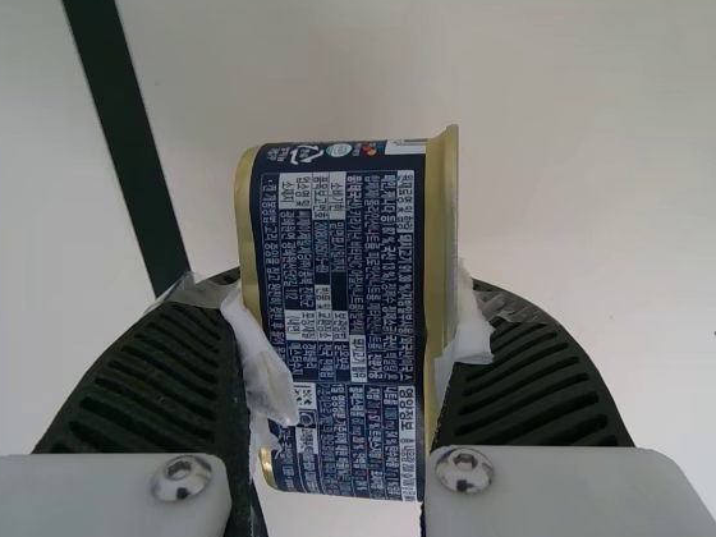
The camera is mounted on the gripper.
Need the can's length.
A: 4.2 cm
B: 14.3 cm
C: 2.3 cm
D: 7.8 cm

D

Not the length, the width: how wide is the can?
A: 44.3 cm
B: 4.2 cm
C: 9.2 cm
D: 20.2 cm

B

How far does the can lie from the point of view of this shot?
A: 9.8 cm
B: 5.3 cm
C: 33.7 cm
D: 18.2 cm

A

